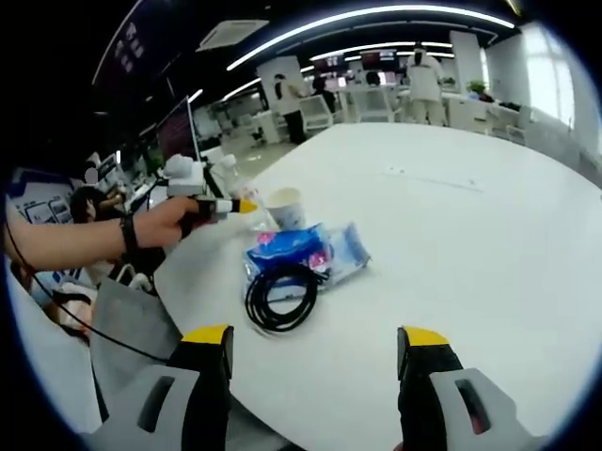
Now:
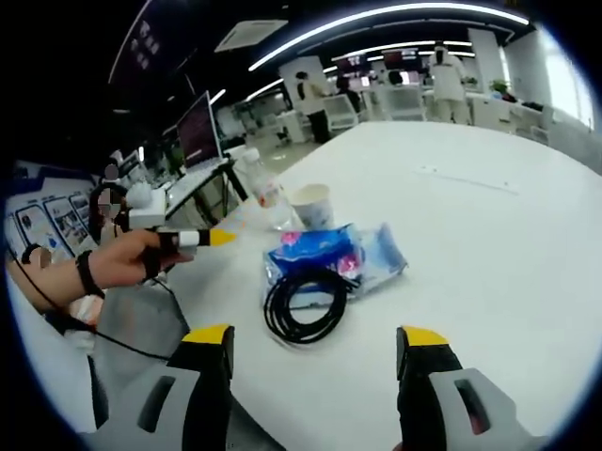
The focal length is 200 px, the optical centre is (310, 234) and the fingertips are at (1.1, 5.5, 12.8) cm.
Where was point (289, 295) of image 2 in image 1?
[266, 289]
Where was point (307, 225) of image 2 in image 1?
[280, 226]
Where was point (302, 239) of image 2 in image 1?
[276, 238]
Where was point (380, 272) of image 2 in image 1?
[347, 265]
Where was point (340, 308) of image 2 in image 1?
[312, 299]
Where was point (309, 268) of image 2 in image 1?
[284, 264]
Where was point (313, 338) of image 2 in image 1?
[289, 327]
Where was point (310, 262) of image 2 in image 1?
[285, 259]
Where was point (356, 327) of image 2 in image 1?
[327, 316]
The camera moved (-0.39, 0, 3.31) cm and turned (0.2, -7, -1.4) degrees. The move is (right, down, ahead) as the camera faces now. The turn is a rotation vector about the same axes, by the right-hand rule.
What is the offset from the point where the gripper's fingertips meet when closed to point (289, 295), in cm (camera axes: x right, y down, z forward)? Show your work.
In image 1: (266, 289)
Lens distortion: small
Without the rotation = (266, 289) rotated by (-0.2, 7, 1.4) degrees = (290, 288)
Shift in y = 288 − 295 = -7 px, too small to triangulate
Estimated depth ≈ 27.2 cm
Right of the camera ≈ -3.0 cm
Down from the camera ≈ 8.6 cm
Offset = (right, down, depth) − fingertips = (-3.0, 8.6, 27.2) − (1.1, 5.5, 12.8) = (-4.1, 3.1, 14.4) cm
Is that point where the fingertips would close? no
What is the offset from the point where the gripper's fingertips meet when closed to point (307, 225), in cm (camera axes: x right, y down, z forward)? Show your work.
In image 1: (280, 226)
Lens distortion: small
Without the rotation = (280, 226) rotated by (-0.2, 7, 1.4) degrees = (305, 226)
Shift in x = 305 − 307 = -2 px, too small to triangulate
Estimated depth ≈ 34.7 cm
Right of the camera = (x − centre x) × depth / focal length = (307 − 310) × 34.7 / 200 = -0.5 cm
Down from the camera = (y − centre y) × depth / focal length = (225 − 234) × 34.7 / 200 = -1.6 cm
Offset = (right, down, depth) − fingertips = (-0.5, -1.6, 34.7) − (1.1, 5.5, 12.8) = (-1.6, -7.1, 21.9) cm
Is that point where the fingertips would close? no
